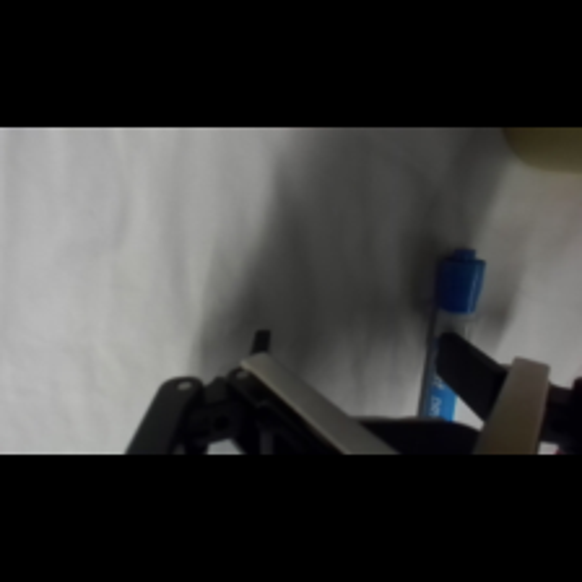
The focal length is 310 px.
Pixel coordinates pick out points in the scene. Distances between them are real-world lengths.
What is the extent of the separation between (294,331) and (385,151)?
0.097 meters

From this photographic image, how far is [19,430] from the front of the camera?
0.185 meters

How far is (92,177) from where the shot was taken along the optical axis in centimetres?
14.7

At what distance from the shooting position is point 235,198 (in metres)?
0.149

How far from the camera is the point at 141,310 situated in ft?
0.540

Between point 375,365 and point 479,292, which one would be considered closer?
point 479,292

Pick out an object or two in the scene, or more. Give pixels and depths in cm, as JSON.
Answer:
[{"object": "blue pen", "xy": [455, 289], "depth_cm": 14.7}]

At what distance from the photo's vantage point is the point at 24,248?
0.513 feet

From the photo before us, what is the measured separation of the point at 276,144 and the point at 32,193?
0.118 meters

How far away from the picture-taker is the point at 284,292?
161 mm

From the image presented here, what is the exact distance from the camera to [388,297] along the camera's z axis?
16.1 centimetres

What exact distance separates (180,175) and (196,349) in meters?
0.089

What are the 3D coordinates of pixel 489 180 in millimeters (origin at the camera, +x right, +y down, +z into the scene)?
(92, -53, 146)

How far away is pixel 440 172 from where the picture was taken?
14.5 centimetres

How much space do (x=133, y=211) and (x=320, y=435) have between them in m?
0.134

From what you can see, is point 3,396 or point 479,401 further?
point 3,396

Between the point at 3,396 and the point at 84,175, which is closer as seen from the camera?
the point at 84,175

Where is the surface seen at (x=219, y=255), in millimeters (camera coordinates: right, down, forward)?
(-36, -20, 157)
